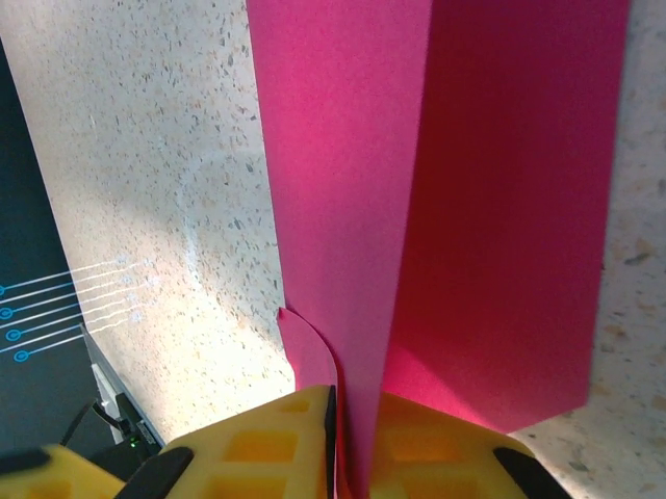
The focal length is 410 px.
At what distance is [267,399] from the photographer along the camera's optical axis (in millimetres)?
184

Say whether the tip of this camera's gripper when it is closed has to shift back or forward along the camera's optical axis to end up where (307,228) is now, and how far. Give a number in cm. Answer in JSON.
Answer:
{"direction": "forward", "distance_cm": 2.9}

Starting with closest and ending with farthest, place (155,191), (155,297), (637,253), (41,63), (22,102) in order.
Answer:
(637,253), (155,191), (155,297), (41,63), (22,102)

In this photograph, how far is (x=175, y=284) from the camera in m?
0.238

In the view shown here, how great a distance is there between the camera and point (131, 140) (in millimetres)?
229

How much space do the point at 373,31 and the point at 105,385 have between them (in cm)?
68.5

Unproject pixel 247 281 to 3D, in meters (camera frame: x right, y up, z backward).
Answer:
(-0.036, -0.011, -0.167)

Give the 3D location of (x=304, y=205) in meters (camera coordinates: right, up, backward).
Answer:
(-0.009, 0.014, -0.120)

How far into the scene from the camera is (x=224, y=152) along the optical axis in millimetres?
152

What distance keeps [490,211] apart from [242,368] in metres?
0.153

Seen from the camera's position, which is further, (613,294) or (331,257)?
(331,257)

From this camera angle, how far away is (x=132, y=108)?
21.3cm

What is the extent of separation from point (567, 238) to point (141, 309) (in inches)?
12.59

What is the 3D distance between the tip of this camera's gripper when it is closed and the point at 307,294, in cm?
4.6

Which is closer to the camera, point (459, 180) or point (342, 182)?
point (459, 180)

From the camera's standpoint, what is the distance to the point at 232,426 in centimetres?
7.0

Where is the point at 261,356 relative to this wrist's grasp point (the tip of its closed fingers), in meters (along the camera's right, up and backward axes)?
(-0.033, -0.010, -0.083)

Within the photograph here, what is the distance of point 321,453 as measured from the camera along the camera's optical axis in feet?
0.204

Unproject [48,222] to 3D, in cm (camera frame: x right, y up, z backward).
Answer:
(-42.5, 4.6, -59.9)

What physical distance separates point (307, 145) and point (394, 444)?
0.255 ft

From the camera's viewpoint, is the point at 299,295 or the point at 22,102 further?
the point at 22,102

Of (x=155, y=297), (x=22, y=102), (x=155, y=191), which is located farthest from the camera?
(x=22, y=102)

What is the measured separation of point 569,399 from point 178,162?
0.574 ft

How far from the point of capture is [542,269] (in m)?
0.073

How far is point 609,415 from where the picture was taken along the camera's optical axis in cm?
7.3

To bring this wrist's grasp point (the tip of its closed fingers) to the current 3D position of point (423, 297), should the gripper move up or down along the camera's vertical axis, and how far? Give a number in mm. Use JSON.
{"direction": "up", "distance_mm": 25}

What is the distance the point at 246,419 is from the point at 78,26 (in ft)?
0.919
